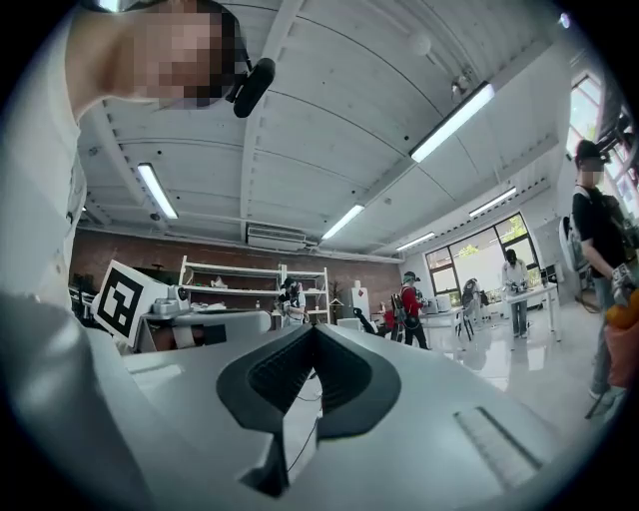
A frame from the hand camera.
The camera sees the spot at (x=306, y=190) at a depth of 236.2 cm.
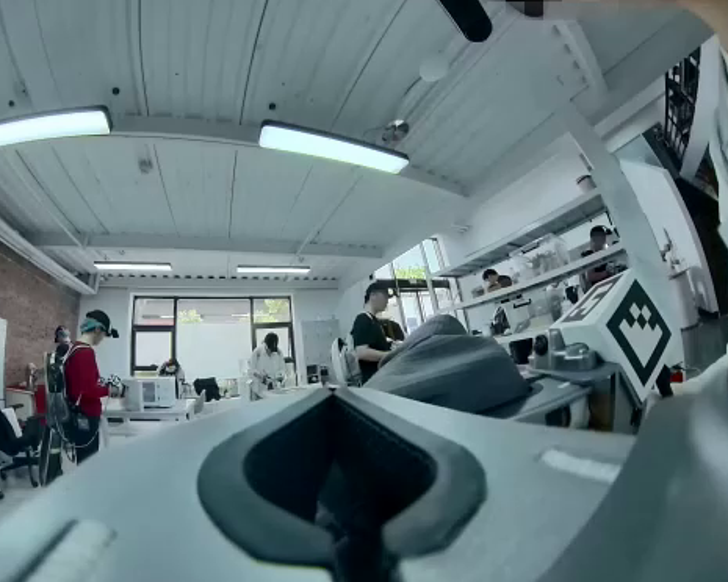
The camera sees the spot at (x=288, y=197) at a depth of 246.1 cm.
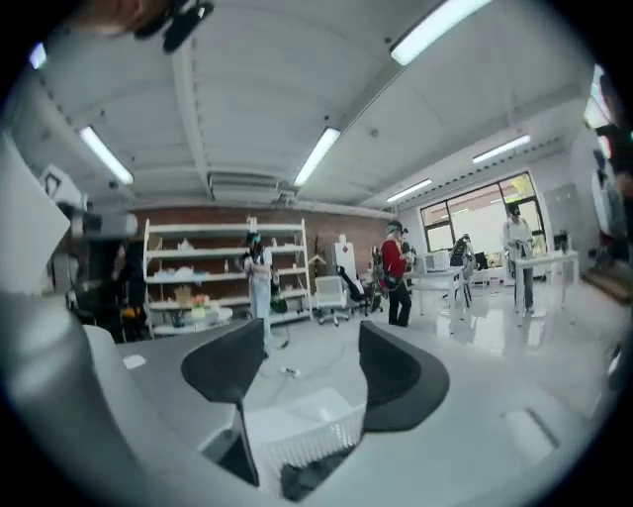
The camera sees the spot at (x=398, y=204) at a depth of 489.0 cm.
